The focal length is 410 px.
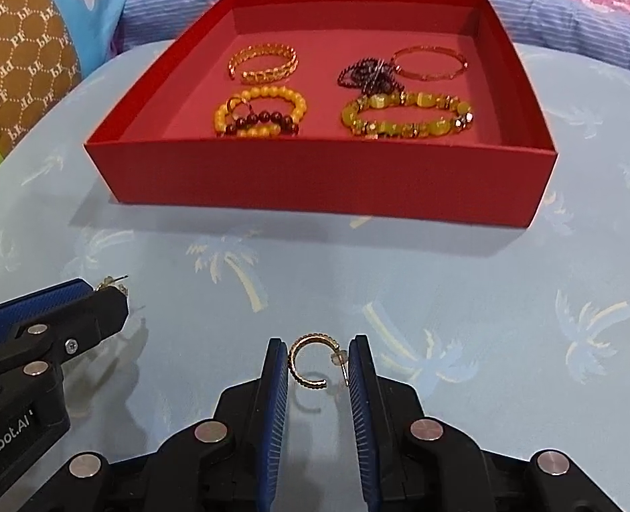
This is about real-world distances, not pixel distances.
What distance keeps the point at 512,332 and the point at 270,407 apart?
118 millimetres

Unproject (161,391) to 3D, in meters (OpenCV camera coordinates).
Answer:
(-0.066, 0.059, 0.164)

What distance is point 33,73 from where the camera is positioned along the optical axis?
31.5cm

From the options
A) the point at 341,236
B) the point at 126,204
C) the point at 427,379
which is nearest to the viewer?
the point at 427,379

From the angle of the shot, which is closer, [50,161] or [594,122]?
[594,122]

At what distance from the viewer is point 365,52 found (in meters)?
0.317

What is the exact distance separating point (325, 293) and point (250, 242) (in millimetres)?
49

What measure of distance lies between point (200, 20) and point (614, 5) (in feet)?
1.530

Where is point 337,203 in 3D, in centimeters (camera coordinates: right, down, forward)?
(1.1, -2.6, 20.4)

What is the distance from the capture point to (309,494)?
134 mm

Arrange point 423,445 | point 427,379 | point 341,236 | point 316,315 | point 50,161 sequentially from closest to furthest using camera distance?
point 423,445 → point 427,379 → point 316,315 → point 341,236 → point 50,161

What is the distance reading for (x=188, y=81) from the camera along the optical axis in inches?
11.69

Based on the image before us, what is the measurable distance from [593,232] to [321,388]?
6.32 inches

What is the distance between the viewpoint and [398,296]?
0.586 feet

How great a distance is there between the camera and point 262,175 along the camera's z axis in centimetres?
19.6

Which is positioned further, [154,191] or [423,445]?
[154,191]

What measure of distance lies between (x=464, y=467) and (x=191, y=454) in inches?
2.01

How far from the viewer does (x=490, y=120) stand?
245mm

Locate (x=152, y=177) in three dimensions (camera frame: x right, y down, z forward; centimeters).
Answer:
(-8.8, -4.2, 21.1)

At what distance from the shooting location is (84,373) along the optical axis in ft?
0.563

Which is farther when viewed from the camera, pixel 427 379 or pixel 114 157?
pixel 114 157

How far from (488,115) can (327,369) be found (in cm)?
19.8

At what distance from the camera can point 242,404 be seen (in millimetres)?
93
